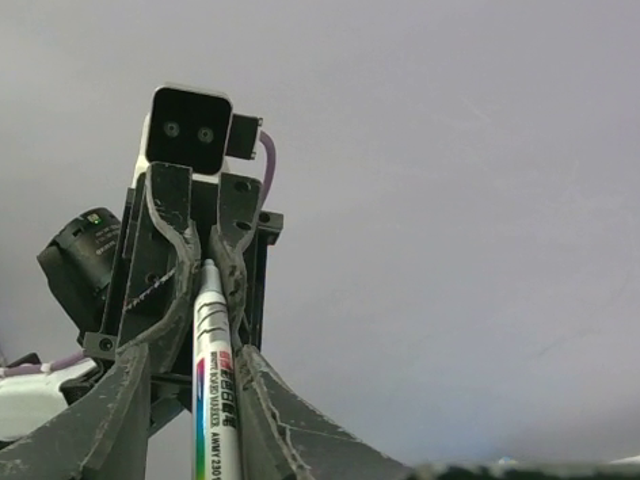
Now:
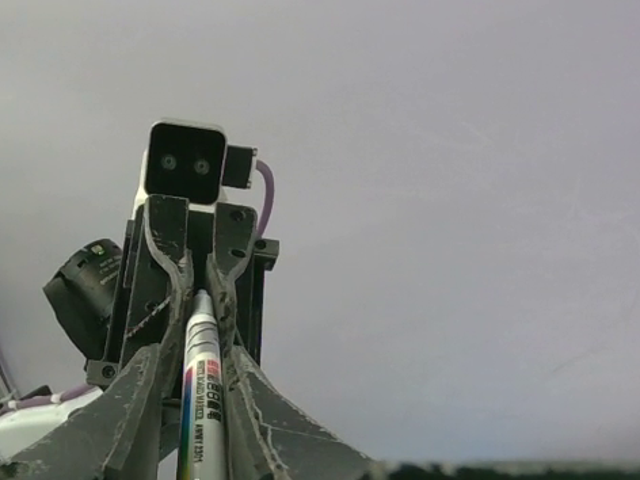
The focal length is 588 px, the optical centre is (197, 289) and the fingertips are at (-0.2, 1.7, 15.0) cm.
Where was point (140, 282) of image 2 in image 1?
[140, 253]
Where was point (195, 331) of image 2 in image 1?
[205, 313]
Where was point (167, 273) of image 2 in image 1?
[171, 244]
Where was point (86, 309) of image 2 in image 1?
[80, 279]
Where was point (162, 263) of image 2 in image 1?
[166, 234]
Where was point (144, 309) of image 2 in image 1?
[145, 281]
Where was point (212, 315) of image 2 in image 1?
[221, 292]
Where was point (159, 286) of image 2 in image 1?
[160, 258]
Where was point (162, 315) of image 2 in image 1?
[165, 287]
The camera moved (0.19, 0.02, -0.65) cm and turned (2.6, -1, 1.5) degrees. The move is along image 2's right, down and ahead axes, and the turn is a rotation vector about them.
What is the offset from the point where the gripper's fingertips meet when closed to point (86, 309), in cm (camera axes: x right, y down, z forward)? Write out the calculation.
Same point in image 1: (80, 279)
Lens distortion: small
With the camera's turn undone = (80, 279) rotated by (-2.6, 1, -1.5) degrees = (91, 309)
Shift in x = 91 - 86 = 5 px, too small to triangulate
Depth by eye ≈ 36.2 cm
Right of the camera = (x - centre x) * depth / focal length = (86 - 197) * 36.2 / 588 = -6.8 cm
Down from the camera = (y - centre y) * depth / focal length = (309 - 289) * 36.2 / 588 = 1.2 cm
From the fingertips = (right, down, depth) - fingertips = (-6.8, 1.2, 36.2) - (-0.2, 1.7, 15.0) = (-6.6, -0.5, 21.2) cm
Between the fingers? no
